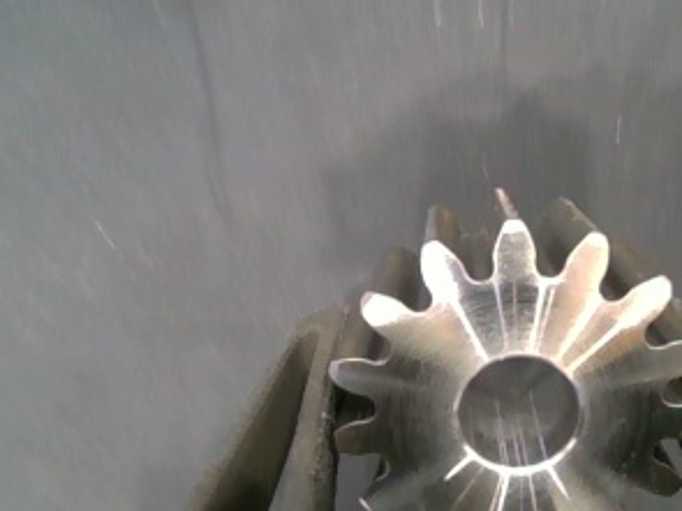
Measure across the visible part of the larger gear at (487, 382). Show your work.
Physical span ≈ 4.1 cm
Opposite edges: (382, 337), (664, 458)
Apparent span = sqrt((664 - 382)^2 + (458 - 337)^2) = 307 px
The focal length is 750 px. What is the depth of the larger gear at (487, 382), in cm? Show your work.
Depth = focal length * physical span / apparent span = 750 * 4.1 / 307 = 10.0 cm
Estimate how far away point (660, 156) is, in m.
0.17
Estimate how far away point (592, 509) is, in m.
0.10
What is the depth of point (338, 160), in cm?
17.0
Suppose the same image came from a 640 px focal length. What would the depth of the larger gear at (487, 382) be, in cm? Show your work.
Depth = focal length * physical span / apparent span = 640 * 4.1 / 307 = 8.5 cm
